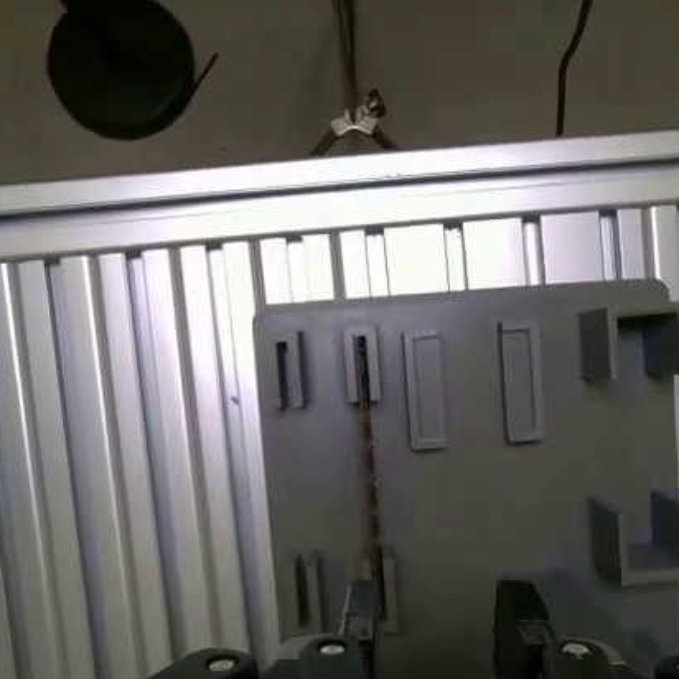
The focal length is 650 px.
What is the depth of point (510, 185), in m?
0.33
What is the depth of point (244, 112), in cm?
109.7
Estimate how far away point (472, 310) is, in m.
0.32
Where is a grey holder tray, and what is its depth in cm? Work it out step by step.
Location: (524, 435)
Opposite edges: (270, 518), (676, 488)
Span in the image = sqrt((676 - 270)^2 + (518 - 488)^2) = 407 px
Physical span ≈ 20.5 cm
Distance from the camera = focal length * physical span / span in the image = 650 * 20.5 / 407 = 32.7 cm
